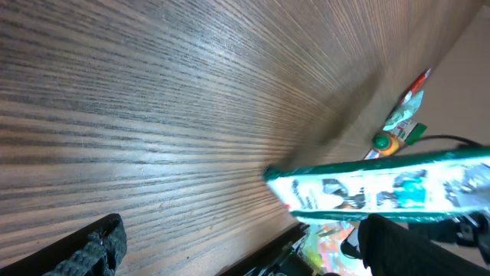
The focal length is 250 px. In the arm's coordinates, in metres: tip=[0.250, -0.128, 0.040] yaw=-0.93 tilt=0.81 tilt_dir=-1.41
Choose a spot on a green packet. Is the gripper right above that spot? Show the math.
Green packet: at (427, 187)
Spot straight below the gripper: (162, 141)
Error right in the picture: about 0.162 m
Error up in the picture: about -0.082 m
Picture right, in the arm's axes = (cos(yaw), sin(yaw)) = (cos(-0.93), sin(-0.93)) = (0.598, -0.802)
Picture up, in the arm's axes = (-sin(yaw), cos(yaw)) = (0.802, 0.598)
Move = error right * picture right + error up * picture up = 0.162 * (0.598, -0.802) + (-0.082) * (0.802, 0.598) = (0.031, -0.179) m
Goal = tip + move = (0.250, -0.128) + (0.031, -0.179) = (0.281, -0.307) m
Length of the move = sqrt(0.031^2 + (-0.179)^2) = 0.182 m
Lined up (within 0.02 m)? 0.182 >= 0.02, so no
